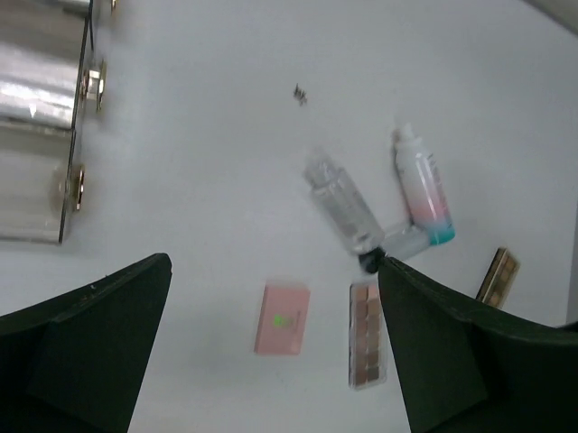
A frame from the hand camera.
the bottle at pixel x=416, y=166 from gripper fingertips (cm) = 32.5
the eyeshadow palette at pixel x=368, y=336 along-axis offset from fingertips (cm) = 8.7
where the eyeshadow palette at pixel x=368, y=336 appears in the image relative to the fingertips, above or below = below
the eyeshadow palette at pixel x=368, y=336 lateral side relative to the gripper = right
